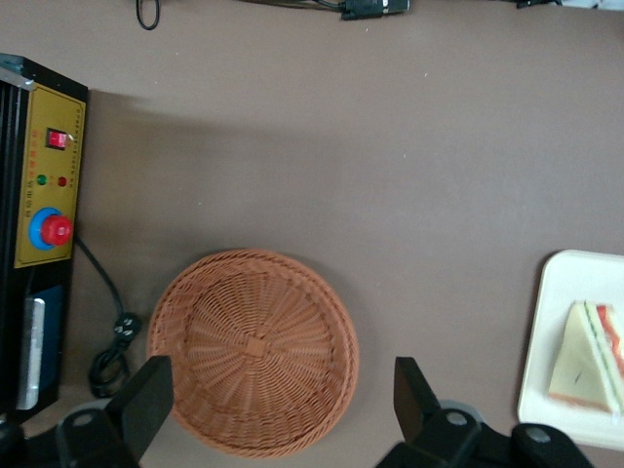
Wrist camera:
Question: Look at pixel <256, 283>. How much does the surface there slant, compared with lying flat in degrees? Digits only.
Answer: 1

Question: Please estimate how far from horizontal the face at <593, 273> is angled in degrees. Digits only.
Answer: 1

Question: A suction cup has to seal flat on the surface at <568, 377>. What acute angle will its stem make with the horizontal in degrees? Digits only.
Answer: 85

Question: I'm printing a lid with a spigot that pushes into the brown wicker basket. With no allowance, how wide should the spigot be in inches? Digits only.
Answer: 10.7

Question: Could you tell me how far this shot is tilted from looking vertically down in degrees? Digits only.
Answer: 7

